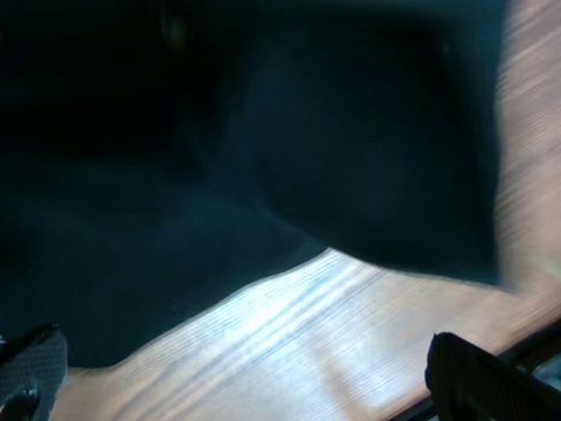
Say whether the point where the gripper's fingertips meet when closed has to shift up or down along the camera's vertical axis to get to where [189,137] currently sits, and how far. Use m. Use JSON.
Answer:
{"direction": "up", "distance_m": 0.066}

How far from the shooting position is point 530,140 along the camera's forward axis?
244mm

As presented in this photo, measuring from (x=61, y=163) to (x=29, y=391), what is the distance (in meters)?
0.10

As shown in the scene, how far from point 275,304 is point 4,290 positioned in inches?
5.71

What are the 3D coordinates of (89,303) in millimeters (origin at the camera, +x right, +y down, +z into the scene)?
(-99, 48, 188)

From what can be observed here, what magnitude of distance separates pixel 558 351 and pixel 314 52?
0.35m

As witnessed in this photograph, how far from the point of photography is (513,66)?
8.37 inches

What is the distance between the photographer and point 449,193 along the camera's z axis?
0.24m

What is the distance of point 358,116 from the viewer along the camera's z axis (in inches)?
7.62

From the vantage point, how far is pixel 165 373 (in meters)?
0.23

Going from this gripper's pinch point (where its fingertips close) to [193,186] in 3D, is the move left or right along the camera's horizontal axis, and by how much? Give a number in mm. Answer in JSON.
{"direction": "left", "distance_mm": 32}

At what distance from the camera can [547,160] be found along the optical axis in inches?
10.20

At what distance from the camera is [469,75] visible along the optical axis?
0.20 m

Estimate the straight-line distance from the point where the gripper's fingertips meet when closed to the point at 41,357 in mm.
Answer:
47

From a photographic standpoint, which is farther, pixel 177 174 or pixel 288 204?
pixel 288 204

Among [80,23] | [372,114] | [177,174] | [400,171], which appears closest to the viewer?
[80,23]

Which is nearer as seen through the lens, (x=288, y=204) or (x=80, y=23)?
(x=80, y=23)

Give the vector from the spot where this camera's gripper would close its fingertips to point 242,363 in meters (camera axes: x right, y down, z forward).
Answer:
(-0.017, 0.067, 0.155)

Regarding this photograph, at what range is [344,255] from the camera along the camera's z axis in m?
0.23

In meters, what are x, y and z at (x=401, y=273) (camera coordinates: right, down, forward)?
(0.080, 0.042, 0.262)

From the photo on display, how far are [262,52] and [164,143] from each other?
57 mm

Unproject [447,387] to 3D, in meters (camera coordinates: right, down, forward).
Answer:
(0.038, 0.041, 0.090)

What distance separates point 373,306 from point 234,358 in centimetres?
10.1

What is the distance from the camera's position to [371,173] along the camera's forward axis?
0.701 ft

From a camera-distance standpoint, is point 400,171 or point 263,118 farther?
point 400,171

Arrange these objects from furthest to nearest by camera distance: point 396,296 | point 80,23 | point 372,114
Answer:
1. point 396,296
2. point 372,114
3. point 80,23

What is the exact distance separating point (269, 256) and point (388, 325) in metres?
0.12
